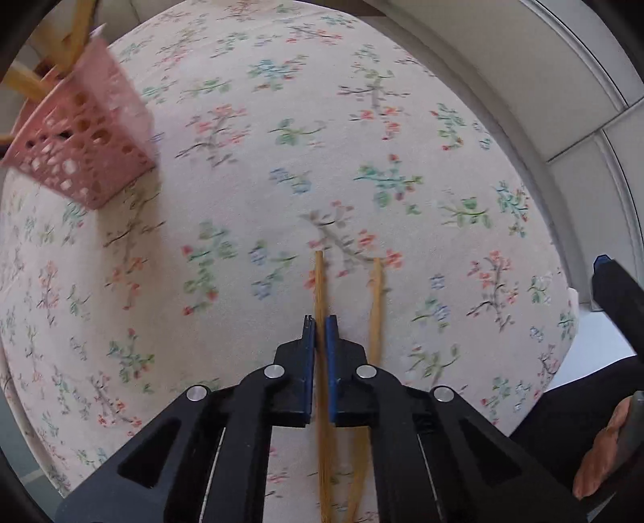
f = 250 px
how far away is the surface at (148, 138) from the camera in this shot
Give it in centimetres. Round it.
12 centimetres
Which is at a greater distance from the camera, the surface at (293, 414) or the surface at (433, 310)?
the surface at (433, 310)
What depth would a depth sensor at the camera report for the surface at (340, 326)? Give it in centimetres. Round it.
12 centimetres
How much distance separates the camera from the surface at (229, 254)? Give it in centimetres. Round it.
12 centimetres
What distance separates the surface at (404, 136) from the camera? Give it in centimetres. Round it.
14 centimetres
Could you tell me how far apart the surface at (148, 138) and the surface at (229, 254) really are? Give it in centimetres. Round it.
11 centimetres
